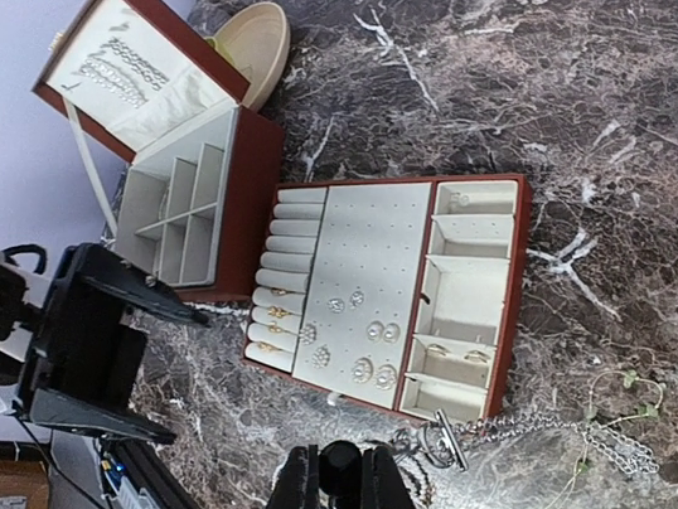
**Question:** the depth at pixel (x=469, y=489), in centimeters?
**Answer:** That's 23.4 centimeters.

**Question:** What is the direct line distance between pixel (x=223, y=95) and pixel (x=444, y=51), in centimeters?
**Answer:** Close to 21.3 centimeters.

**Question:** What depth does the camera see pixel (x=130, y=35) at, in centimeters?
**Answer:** 33.7 centimeters from the camera.

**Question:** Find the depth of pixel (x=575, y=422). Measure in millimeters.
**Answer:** Approximately 206 millimeters.

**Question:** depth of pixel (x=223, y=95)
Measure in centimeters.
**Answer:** 39.3 centimeters.

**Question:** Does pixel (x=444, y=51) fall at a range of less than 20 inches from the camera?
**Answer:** Yes.

